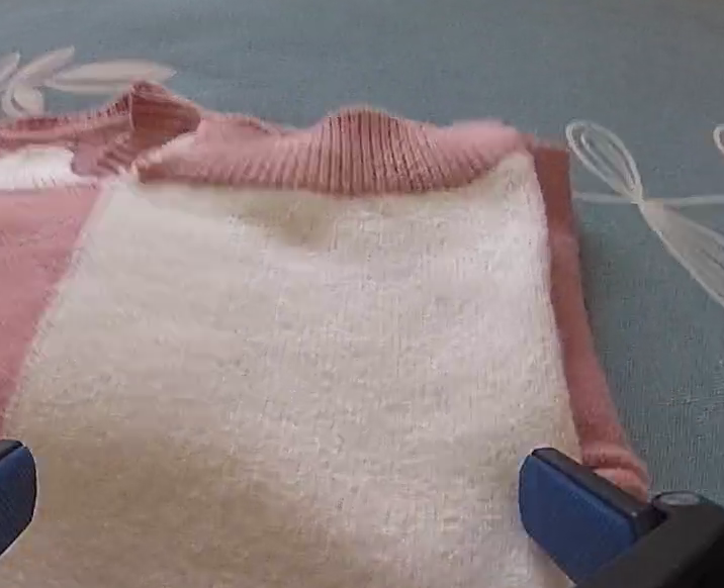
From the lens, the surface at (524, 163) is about 10.1 inches away.
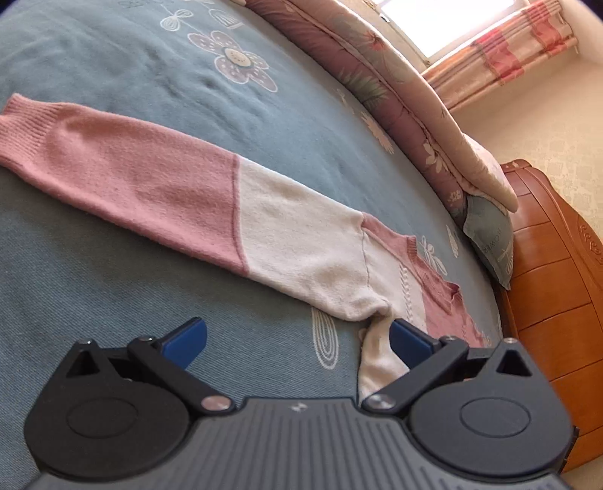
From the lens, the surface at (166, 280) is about 6.5 inches away.
